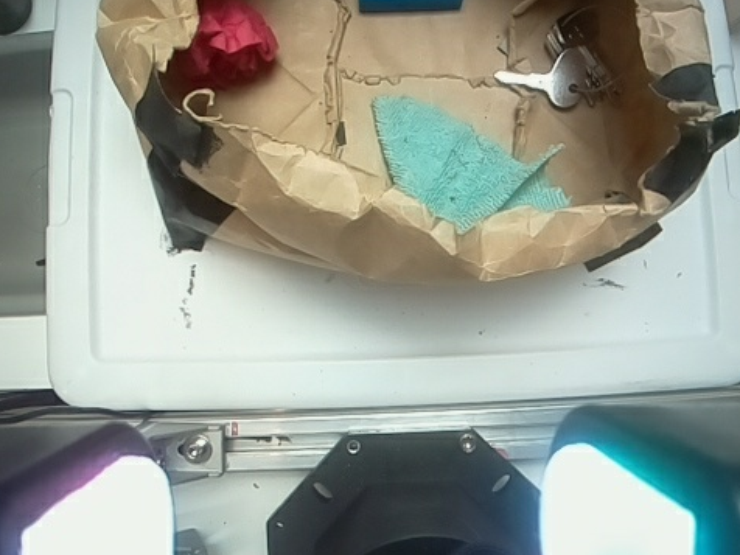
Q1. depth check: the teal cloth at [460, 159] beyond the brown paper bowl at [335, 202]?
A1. yes

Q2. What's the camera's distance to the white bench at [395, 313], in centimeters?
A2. Around 31.3 centimeters.

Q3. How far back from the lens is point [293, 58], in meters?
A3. Roughly 0.314 meters.

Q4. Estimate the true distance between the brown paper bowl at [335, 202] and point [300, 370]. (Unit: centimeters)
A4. About 14.4 centimeters.

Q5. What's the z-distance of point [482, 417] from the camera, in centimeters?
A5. Looks like 31.5 centimeters.

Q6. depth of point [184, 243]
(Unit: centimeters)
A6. That's 30.6 centimeters.

